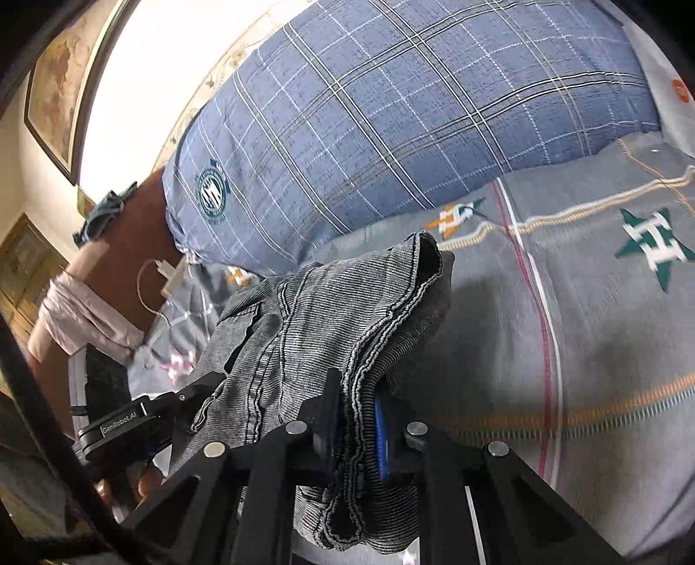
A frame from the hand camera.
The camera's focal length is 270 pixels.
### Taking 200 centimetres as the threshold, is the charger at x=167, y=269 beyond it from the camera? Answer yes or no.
no

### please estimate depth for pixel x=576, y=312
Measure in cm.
It's roughly 15.2 centimetres from the lens.

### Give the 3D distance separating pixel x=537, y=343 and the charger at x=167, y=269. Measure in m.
I'd say 0.934 metres.

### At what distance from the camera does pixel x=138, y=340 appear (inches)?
Looks like 23.1 inches.

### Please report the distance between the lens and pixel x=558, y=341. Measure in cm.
15.3 centimetres or so.

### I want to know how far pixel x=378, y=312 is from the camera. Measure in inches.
That's 5.3 inches.

